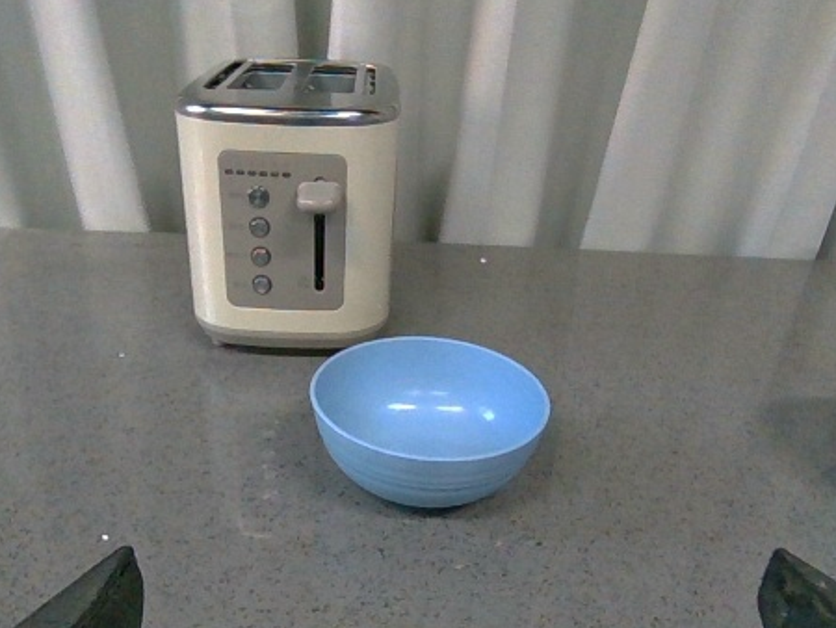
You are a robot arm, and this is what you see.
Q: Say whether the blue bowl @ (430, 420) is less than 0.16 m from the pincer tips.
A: Nope.
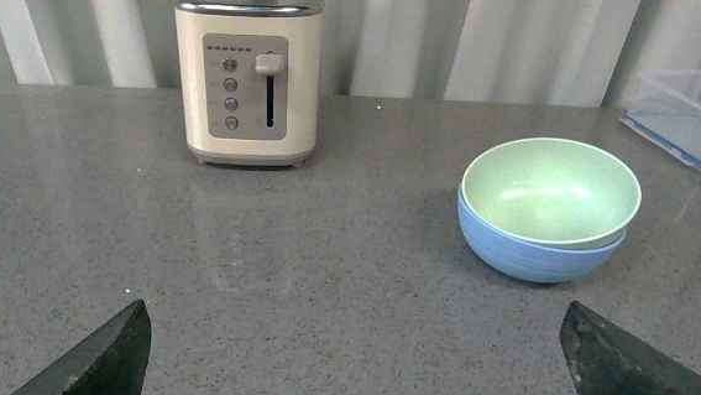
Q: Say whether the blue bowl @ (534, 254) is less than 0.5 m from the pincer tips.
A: Yep.
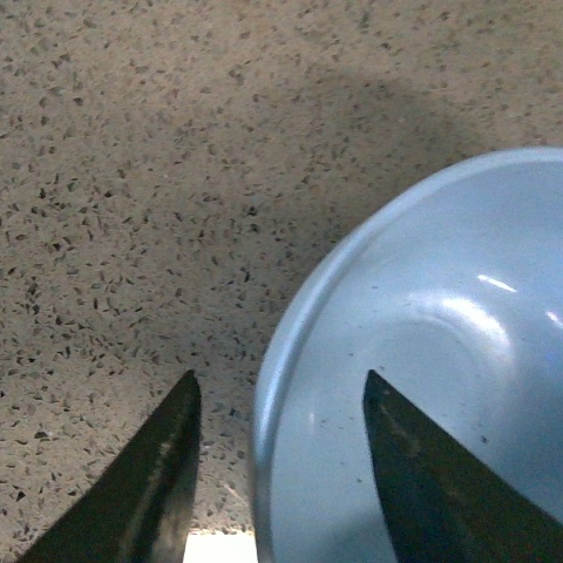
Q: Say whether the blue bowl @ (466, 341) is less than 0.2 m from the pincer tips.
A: Yep.
